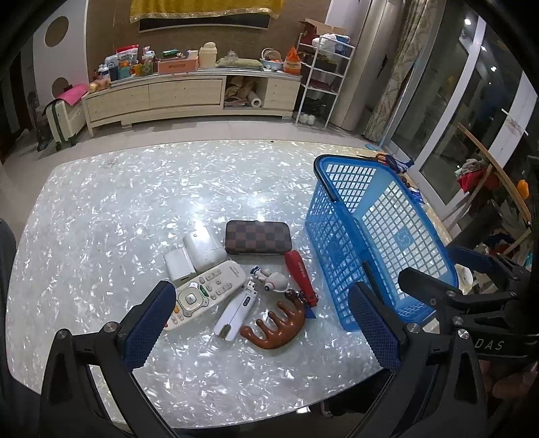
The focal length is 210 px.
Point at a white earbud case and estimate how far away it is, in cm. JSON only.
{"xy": [202, 248], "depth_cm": 29.2}
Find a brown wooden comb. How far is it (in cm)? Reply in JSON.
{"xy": [280, 325], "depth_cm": 25.7}
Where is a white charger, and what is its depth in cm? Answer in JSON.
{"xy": [179, 264], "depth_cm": 27.3}
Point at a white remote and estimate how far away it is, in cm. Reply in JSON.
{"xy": [205, 293], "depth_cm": 25.6}
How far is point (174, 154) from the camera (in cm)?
45.9
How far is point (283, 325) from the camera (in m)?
0.255
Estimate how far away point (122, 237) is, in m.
0.305
